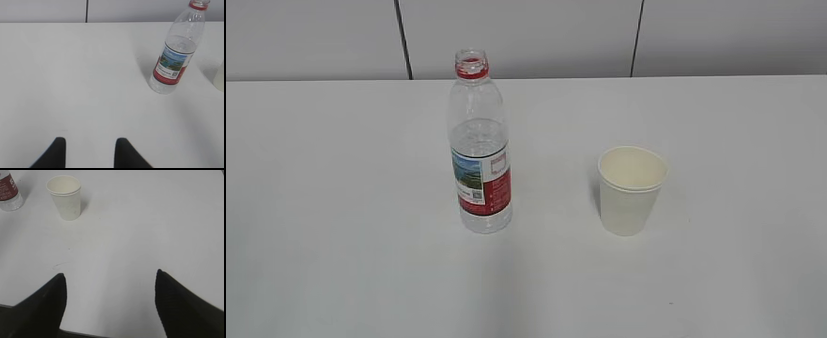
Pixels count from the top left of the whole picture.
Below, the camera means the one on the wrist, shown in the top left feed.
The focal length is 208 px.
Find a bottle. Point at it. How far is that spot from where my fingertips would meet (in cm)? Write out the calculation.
Where the fingertips would meet: pixel (93, 153), depth: about 12.0 cm
Bottle: pixel (176, 51), depth: about 41.0 cm
Forward = object depth - fingertip depth = 41.0 - 12.0 = 29.0 cm
Right of the fingertips: about 16.8 cm
Down from the fingertips: about -11.6 cm
Straight-line distance = sqrt(forward^2 + right^2 + down^2) = sqrt(29.0^2 + 16.8^2 + (-11.6)^2) = 35.5 cm
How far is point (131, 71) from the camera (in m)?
0.544
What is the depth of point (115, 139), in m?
0.397
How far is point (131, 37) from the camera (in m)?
0.658
